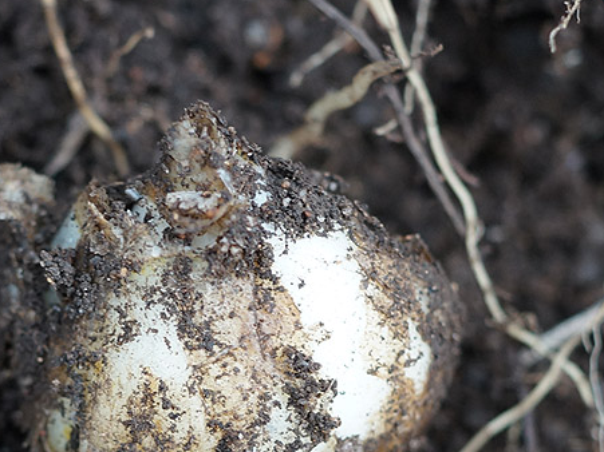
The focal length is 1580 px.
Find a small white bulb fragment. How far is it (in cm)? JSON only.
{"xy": [235, 341], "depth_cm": 10.3}
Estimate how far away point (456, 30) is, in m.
0.136
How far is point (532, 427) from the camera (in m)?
0.121
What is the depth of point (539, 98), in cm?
13.9
